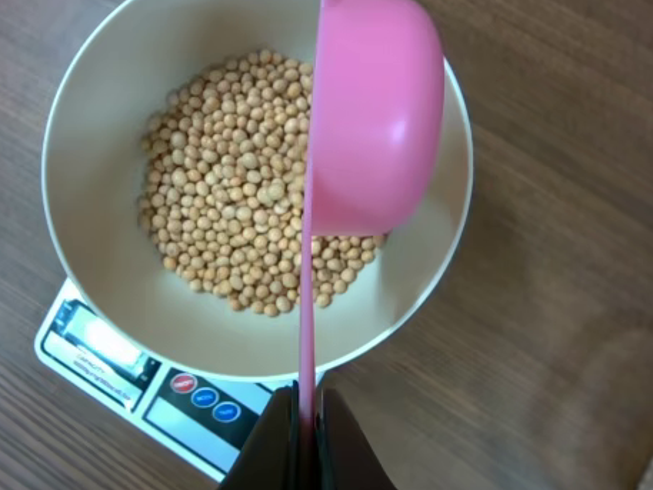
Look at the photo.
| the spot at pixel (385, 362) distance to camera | 10.7 inches. |
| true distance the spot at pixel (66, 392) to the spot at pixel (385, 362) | 7.5 inches. |
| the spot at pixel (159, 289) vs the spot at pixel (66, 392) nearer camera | The spot at pixel (159, 289). |
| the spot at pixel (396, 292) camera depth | 7.6 inches. |
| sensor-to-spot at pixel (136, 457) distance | 10.6 inches. |
